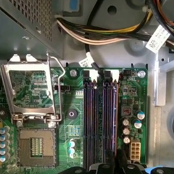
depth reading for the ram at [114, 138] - 170 millimetres.
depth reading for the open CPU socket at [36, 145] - 182 millimetres.
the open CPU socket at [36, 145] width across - 39 millimetres.
